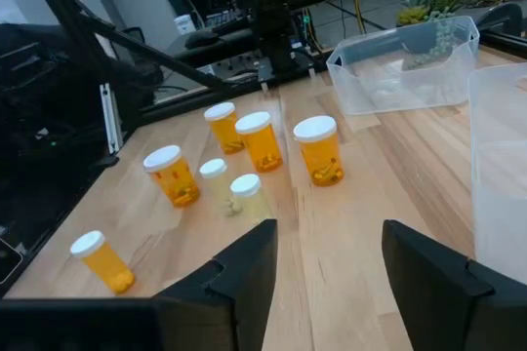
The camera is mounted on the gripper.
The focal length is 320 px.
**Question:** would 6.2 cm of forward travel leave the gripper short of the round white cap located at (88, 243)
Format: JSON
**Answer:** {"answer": true}

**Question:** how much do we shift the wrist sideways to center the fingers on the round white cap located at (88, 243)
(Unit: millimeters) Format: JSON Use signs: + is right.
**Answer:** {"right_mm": -202}

